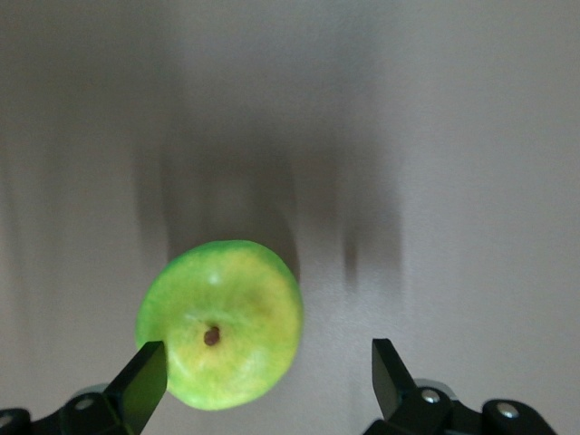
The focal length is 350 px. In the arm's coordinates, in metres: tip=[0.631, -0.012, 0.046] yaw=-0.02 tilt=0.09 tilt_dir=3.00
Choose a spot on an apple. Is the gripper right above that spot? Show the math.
Apple: pixel (220, 323)
Spot straight below the gripper: (269, 346)
Offset right in the image ≈ -0.016 m
Offset up in the image ≈ 0.019 m
Image right, in the arm's axes = (cos(yaw), sin(yaw)) = (cos(-0.02), sin(-0.02)) = (1.000, -0.020)
Image up, in the arm's axes = (-sin(yaw), cos(yaw)) = (0.020, 1.000)
Move = offset right × image right + offset up × image up = -0.016 × (1.000, -0.020) + 0.019 × (0.020, 1.000) = (-0.016, 0.019) m
Target = tip + move = (0.631, -0.012) + (-0.016, 0.019) = (0.615, 0.007) m
Length of the move = √((-0.016)² + 0.019²) = 0.025 m
Lined up (within 0.02 m)? 0.025 ≥ 0.02, so no
